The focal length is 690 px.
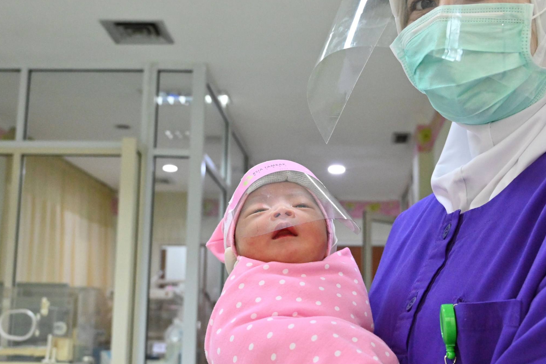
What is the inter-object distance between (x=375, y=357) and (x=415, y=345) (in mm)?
73

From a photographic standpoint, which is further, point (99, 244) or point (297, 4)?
point (99, 244)

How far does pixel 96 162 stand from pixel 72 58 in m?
0.70

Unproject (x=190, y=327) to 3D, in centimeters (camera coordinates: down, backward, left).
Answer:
(91, -433, 50)

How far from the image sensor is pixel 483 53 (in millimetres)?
766

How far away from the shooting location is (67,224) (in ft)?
14.9

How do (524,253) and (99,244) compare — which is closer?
(524,253)

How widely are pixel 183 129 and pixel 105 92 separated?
593mm

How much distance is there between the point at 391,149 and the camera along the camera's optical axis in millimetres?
2275

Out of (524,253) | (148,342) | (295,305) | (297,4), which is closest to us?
(524,253)

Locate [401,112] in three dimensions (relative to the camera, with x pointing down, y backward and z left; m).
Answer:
(-0.32, -3.18, -0.60)

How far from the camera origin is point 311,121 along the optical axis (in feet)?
3.44

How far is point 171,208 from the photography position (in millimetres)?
4502

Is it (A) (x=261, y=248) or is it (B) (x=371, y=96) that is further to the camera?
(B) (x=371, y=96)

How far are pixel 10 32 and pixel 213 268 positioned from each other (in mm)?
1827

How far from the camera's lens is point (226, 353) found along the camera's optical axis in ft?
2.63

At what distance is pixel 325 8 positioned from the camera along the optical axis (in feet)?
12.2

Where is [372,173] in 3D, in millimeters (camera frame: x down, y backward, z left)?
(-18, -1539, -224)

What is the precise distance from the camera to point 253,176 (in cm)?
102

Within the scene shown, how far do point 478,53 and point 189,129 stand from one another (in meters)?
3.92

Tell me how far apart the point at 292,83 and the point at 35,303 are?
2.11 m

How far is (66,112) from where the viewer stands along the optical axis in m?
4.76

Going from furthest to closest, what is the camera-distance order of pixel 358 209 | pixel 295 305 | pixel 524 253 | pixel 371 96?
pixel 371 96 → pixel 358 209 → pixel 295 305 → pixel 524 253
